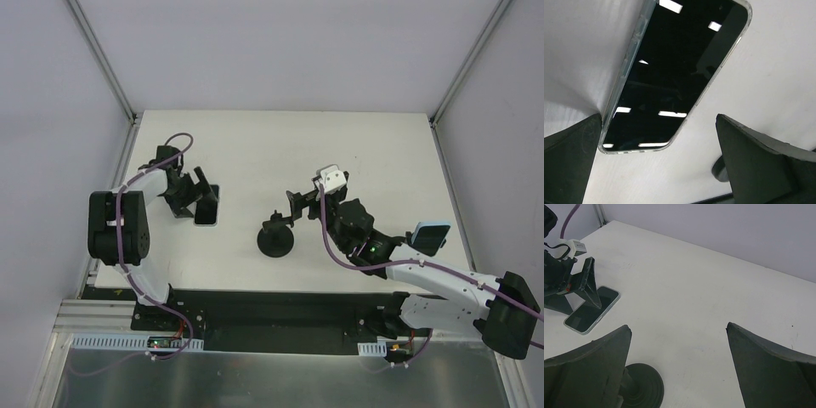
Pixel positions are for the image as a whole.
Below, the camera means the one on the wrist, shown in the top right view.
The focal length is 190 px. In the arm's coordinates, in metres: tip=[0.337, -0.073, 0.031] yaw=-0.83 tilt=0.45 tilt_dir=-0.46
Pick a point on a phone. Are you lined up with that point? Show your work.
Phone: at (674, 68)
Where the gripper would land: (654, 110)
Gap right in the image ≈ 0.015 m
Gap up in the image ≈ 0.037 m
Image right, in the arm's axes = (cos(yaw), sin(yaw)) = (cos(-0.83), sin(-0.83)) = (0.675, -0.738)
Image up, in the arm's axes = (-sin(yaw), cos(yaw)) = (0.738, 0.675)
Move = gap right * image right + gap up * image up = 0.015 * (0.675, -0.738) + 0.037 * (0.738, 0.675) = (0.037, 0.014) m
Goal = tip + move = (0.337, -0.073) + (0.037, 0.014) = (0.374, -0.059) m
Length of the move = sqrt(0.037^2 + 0.014^2) = 0.040 m
Lined up (within 0.02 m)? 0.040 >= 0.02, so no
